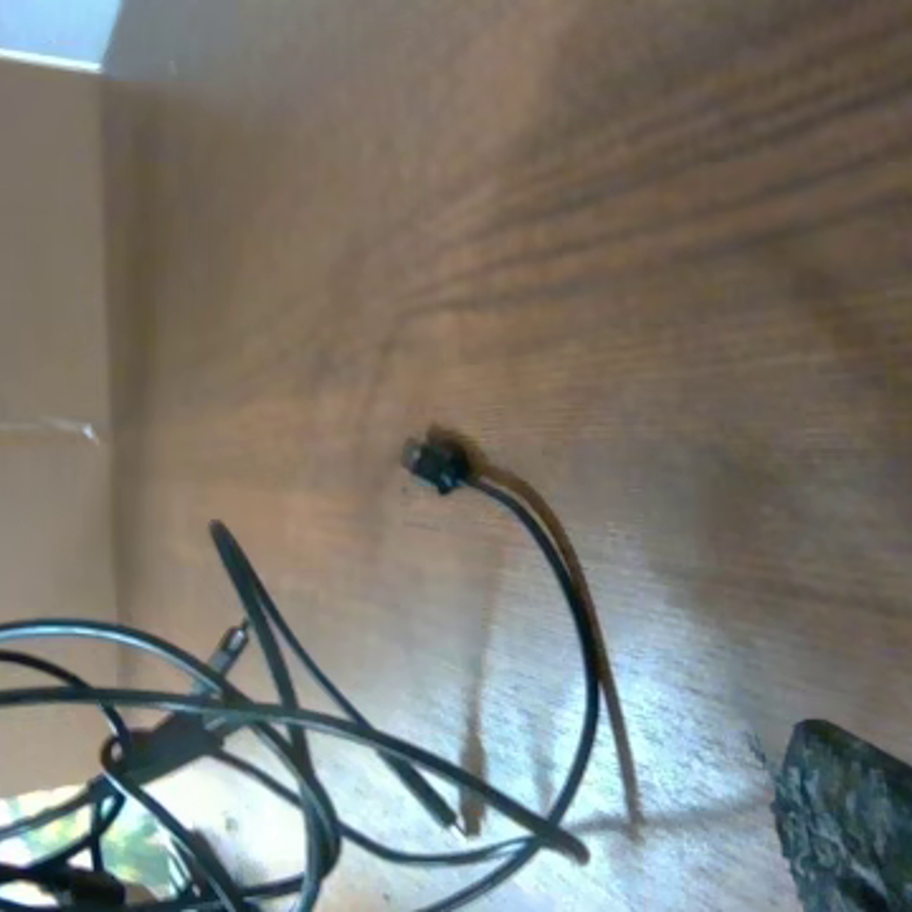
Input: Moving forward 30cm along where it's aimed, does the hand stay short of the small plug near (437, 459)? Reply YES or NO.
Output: NO
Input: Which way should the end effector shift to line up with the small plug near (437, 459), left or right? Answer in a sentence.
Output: Aligning the TCP with the small plug near (437, 459) requires a shift to the right.
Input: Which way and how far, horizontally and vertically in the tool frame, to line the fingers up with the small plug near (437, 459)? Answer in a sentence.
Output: The in-plane displacement from the gripper axis to the small plug near (437, 459) amounts to 1.3cm to the right and 4.5cm down.
